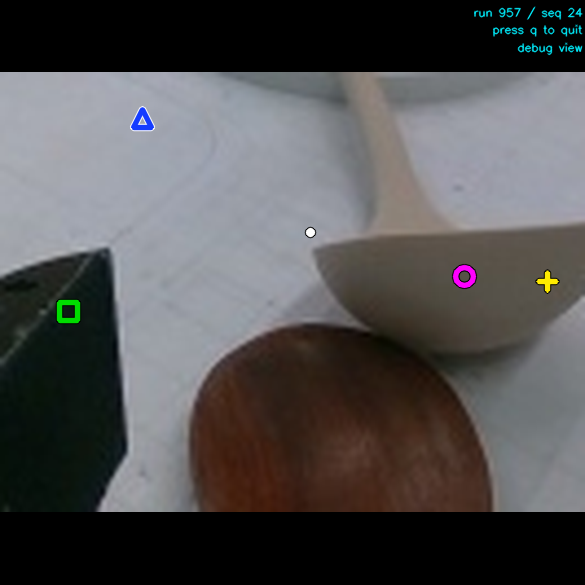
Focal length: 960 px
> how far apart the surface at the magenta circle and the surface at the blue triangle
16.4 centimeters.
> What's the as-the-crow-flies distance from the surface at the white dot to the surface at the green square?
23.3 centimeters.
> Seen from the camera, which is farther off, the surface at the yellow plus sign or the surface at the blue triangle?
The surface at the blue triangle.
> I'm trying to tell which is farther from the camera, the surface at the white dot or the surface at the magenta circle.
The surface at the white dot.
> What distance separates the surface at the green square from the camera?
8.8 centimeters.
